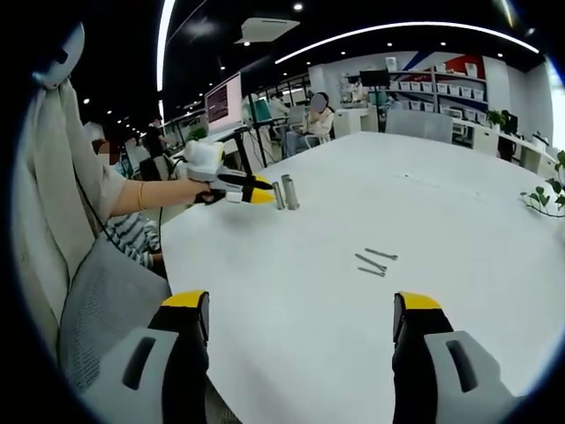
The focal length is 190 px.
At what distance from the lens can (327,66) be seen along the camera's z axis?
4.51 metres

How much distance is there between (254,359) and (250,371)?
16mm

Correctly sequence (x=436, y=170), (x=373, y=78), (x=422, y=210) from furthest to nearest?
(x=373, y=78) → (x=436, y=170) → (x=422, y=210)

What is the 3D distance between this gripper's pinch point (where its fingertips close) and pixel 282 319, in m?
0.10

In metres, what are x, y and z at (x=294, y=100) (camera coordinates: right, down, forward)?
(0.032, -3.642, 5.192)

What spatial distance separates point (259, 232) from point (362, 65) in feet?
20.07

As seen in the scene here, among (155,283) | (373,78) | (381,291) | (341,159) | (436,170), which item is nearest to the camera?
(381,291)

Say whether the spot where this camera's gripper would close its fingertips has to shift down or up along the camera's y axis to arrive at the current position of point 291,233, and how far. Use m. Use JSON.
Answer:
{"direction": "up", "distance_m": 0.027}

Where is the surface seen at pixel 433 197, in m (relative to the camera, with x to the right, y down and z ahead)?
(0.316, -0.038, 0.337)

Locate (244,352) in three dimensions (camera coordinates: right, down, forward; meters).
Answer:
(-0.055, 0.158, 0.165)

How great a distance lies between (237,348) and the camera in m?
0.17

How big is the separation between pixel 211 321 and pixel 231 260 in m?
0.12

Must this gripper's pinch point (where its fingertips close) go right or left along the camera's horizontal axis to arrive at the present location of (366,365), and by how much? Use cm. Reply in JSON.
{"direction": "right", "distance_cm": 6.9}

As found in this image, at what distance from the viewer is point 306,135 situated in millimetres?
2218

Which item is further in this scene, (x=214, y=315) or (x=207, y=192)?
(x=207, y=192)

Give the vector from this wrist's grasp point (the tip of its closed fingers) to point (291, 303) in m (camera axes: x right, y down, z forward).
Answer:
(-0.006, 0.051, 0.092)

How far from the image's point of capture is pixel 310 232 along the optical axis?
330mm

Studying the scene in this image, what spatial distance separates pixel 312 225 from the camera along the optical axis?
34.6 cm

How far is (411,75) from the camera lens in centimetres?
312.6

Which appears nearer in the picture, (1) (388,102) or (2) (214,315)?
(2) (214,315)

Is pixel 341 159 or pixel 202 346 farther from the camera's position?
pixel 341 159

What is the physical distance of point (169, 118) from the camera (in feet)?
13.27

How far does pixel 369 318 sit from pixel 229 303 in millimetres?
183

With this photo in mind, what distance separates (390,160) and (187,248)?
0.65m

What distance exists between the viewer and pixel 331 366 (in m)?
0.14

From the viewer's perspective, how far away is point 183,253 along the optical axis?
0.35 meters

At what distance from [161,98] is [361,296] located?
6002 mm
